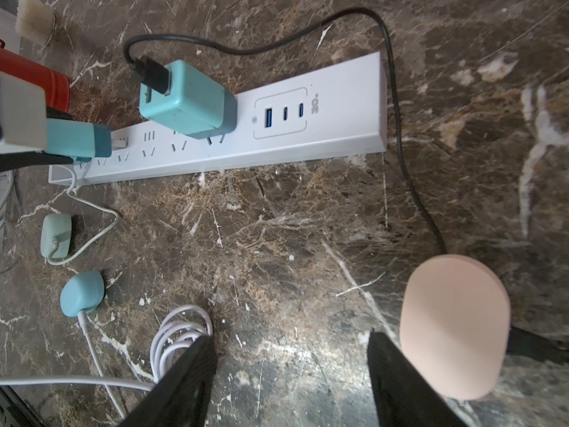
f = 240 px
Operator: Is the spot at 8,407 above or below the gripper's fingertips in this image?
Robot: The spot at 8,407 appears below the gripper's fingertips in the image.
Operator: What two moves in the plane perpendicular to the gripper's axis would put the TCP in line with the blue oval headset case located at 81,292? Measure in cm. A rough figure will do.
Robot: You'd move 25 cm left and 12 cm down.
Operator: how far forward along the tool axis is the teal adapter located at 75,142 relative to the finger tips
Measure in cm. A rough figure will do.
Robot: Approximately 14 cm.
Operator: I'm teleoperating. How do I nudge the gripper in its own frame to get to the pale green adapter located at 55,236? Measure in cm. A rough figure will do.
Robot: You'd move 32 cm left, 9 cm down and 21 cm forward.
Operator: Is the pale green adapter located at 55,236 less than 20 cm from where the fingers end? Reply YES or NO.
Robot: NO.
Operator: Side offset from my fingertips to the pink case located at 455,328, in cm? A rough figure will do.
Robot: Probably 7 cm right.
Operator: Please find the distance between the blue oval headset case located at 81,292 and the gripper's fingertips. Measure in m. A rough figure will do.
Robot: That's about 0.31 m.
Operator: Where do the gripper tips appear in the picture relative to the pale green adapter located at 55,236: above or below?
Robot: The gripper tips appear below the pale green adapter located at 55,236 in the picture.
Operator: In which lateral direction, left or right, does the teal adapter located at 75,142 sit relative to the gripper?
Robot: I'd say left.
